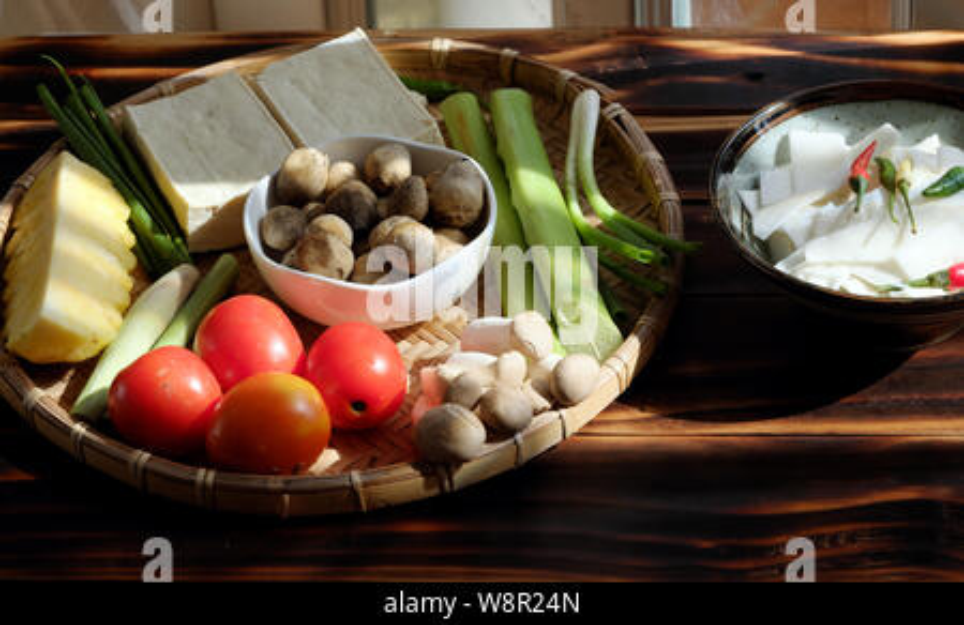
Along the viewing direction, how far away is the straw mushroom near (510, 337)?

Approximately 32.4 inches.

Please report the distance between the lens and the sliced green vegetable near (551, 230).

Approximately 35.3 inches.

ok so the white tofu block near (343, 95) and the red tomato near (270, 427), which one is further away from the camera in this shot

The white tofu block.

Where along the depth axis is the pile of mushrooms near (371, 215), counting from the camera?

Approximately 34.4 inches.

